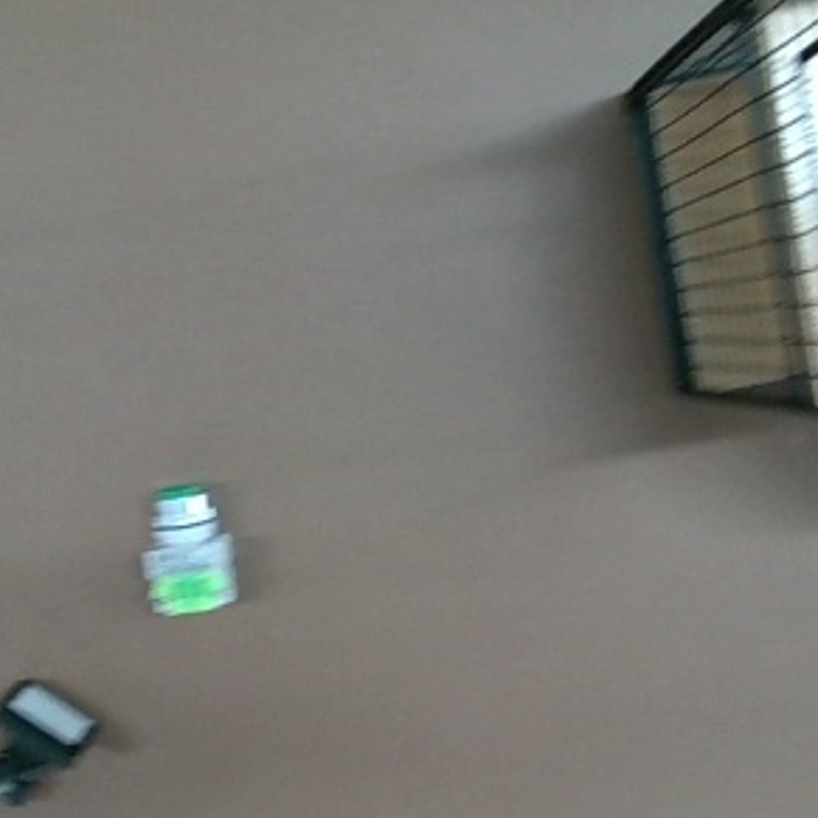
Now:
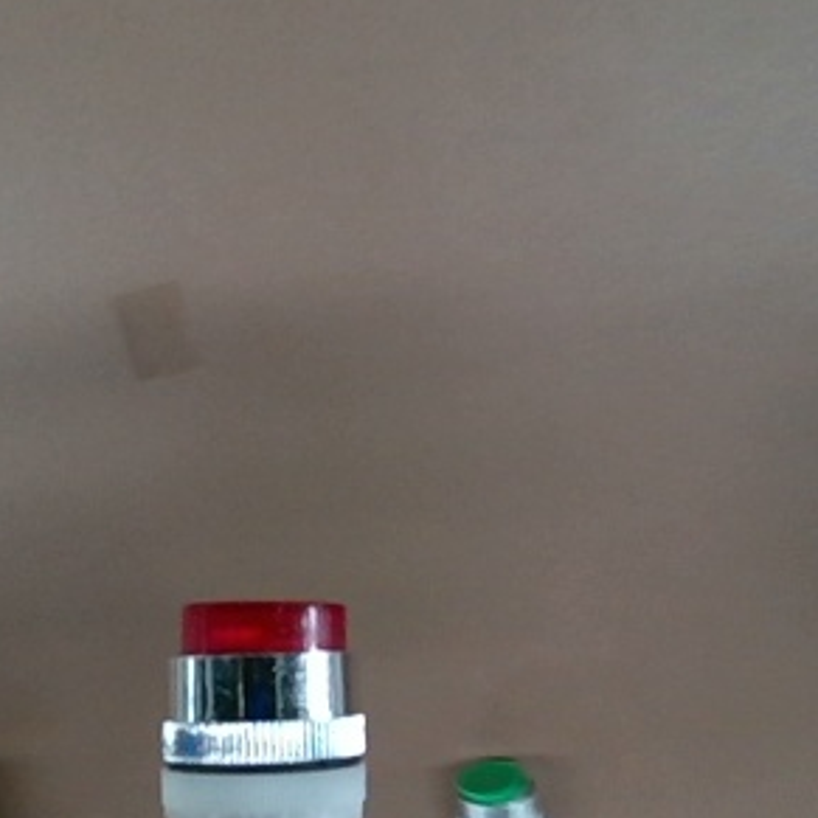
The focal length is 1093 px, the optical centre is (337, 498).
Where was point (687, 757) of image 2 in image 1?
[312, 481]
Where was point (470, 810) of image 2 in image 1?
[160, 507]
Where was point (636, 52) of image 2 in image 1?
[254, 16]
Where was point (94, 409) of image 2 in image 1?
out of view
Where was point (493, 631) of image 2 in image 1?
[180, 393]
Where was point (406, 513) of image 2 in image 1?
[120, 310]
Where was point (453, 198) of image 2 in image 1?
[146, 102]
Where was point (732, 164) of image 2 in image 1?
[314, 85]
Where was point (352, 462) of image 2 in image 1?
[84, 276]
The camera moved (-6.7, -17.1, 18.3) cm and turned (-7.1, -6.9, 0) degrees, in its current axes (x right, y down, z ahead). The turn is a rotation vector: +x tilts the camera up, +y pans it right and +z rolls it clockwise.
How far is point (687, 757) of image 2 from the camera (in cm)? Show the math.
In image 1: (312, 481)
Lens distortion: small
Corrected for the turn = (312, 481) rotated by (7.1, 6.9, 0) degrees = (445, 344)
Parallax in y = 344 − 757 = -413 px
Pixels from centre = 344 − 498 = -154 px
Depth = (focal length × move down − pixels from centre × move ahead) ÷ parallax = (1093 × (-17.1) − (-154) × 18.3) ÷ (-413) = (-18690.3 − (-2818.2)) ÷ (-413) = -15872.1 ÷ (-413) = 38.4 cm
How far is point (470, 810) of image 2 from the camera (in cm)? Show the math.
In image 1: (160, 507)
Lens distortion: small
Corrected for the turn = (160, 507) rotated by (7.1, 6.9, 0) degrees = (293, 372)
Parallax in y = 372 − 810 = -438 px
Pixels from centre = 372 − 498 = -126 px
Depth = (focal length × move down − pixels from centre × move ahead) ÷ parallax = (1093 × (-17.1) − (-126) × 18.3) ÷ (-438) = (-18690.3 − (-2305.8)) ÷ (-438) = -16384.5 ÷ (-438) = 37.4 cm
